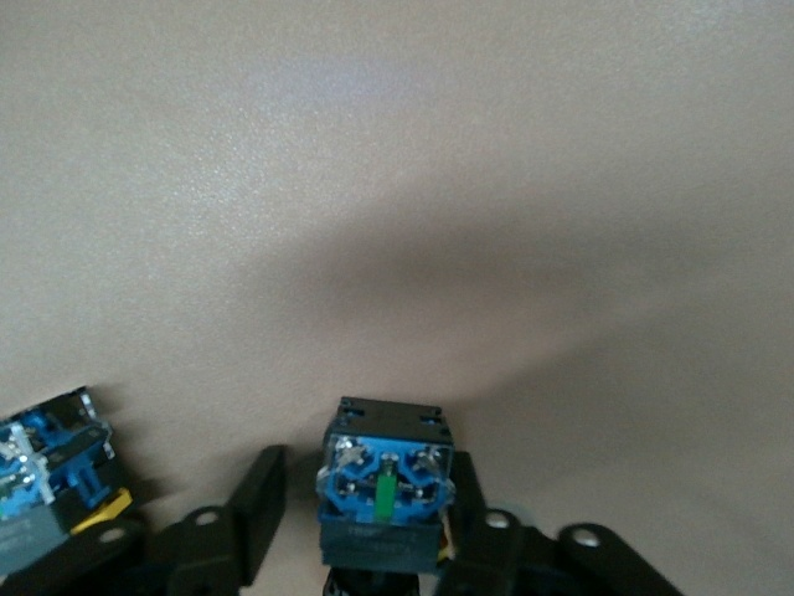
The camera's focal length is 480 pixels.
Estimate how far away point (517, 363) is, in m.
0.153
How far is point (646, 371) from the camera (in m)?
0.154
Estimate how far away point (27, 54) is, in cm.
13.7
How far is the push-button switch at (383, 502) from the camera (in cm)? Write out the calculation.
Real span ≈ 4.6 cm
Endpoints: (376, 571), (394, 403)
Apparent span = sqrt((394 - 376)^2 + (571 - 403)^2) = 169 px
Distance = focal length * real span / apparent span = 480 * 4.6 / 169 = 13.1 cm
